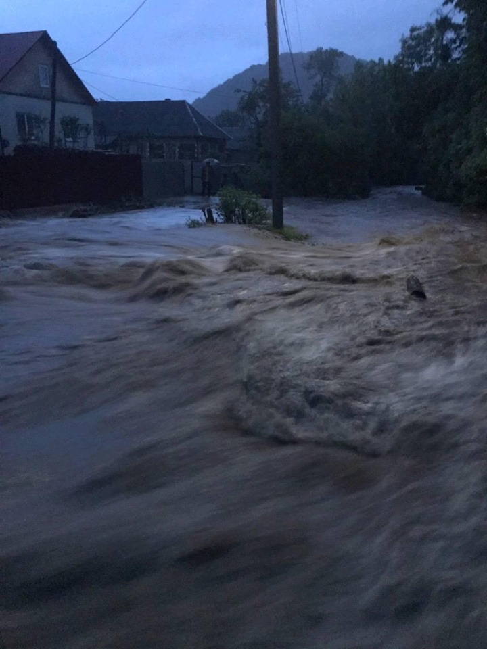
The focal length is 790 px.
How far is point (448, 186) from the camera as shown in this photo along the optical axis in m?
27.3

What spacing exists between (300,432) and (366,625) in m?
1.54

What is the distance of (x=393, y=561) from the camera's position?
114 inches

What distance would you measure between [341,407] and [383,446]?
0.50 meters

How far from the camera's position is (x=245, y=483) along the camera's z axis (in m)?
3.63

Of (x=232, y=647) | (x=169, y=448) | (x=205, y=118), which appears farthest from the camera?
(x=205, y=118)

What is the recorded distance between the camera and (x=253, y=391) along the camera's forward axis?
15.4 feet

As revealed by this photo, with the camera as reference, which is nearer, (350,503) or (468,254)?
(350,503)

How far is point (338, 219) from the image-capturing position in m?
21.9

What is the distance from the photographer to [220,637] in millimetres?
2621

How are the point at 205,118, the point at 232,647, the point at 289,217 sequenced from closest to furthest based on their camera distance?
1. the point at 232,647
2. the point at 289,217
3. the point at 205,118

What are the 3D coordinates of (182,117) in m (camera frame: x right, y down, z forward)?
(-3.62, -12.22, 46.75)

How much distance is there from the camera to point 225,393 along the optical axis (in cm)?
484

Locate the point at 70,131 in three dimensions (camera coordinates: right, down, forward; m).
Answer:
(-7.85, -8.77, 35.91)

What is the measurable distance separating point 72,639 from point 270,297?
4663 mm

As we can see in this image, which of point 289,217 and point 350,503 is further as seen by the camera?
point 289,217

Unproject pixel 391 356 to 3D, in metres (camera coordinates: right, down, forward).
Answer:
(0.93, 0.20, 4.97)

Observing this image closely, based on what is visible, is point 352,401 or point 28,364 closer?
point 352,401

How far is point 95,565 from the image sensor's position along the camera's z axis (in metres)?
3.06

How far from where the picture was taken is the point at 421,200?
28906mm

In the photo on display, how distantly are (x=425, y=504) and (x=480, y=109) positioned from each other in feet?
69.7

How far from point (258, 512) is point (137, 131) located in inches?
1788

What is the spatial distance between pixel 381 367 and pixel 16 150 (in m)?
22.2
